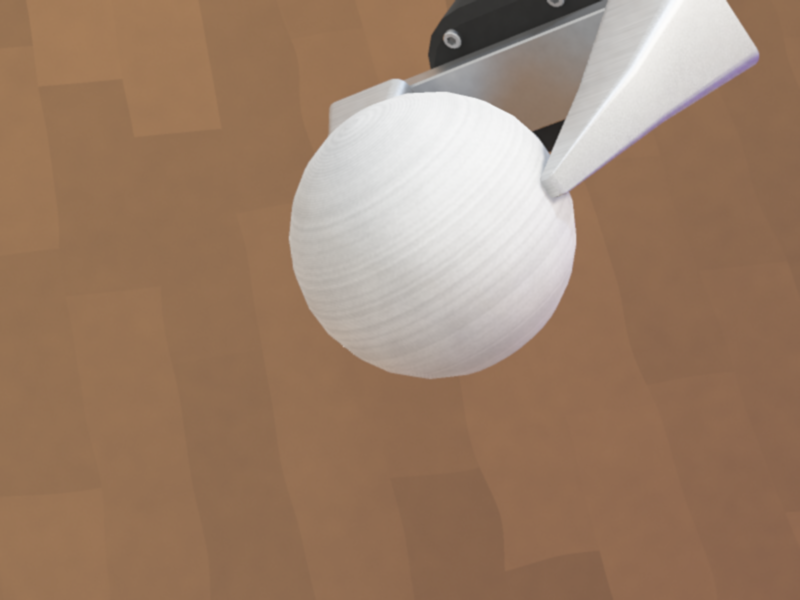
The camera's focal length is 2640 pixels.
distance camera to the ball near (x=431, y=235)	22.9 inches
the point at (x=513, y=255) camera range	23.2 inches
farther from lens, the point at (x=299, y=69) or the point at (x=404, y=326)	the point at (x=299, y=69)
the point at (x=189, y=76) or the point at (x=526, y=246) farther away	the point at (x=189, y=76)
the point at (x=79, y=457) z distance from camera	64.0 inches
3D dist the ball near (x=431, y=235) to the point at (x=299, y=69)	50.6 inches
distance from camera to the point at (x=493, y=317)	23.3 inches
